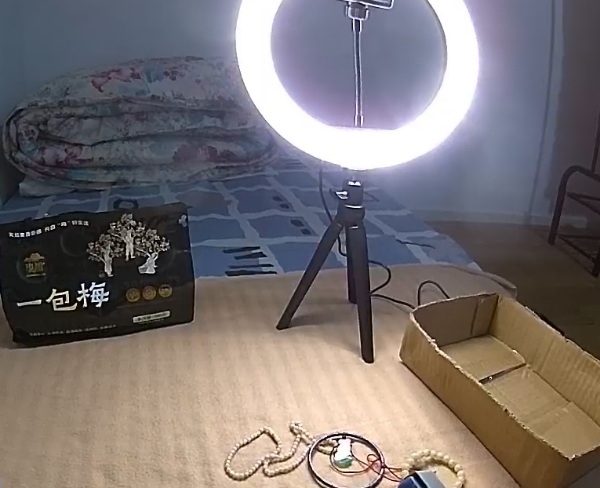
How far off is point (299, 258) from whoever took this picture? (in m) 0.825 m
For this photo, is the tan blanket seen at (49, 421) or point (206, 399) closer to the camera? the tan blanket seen at (49, 421)
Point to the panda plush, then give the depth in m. no panda plush in view
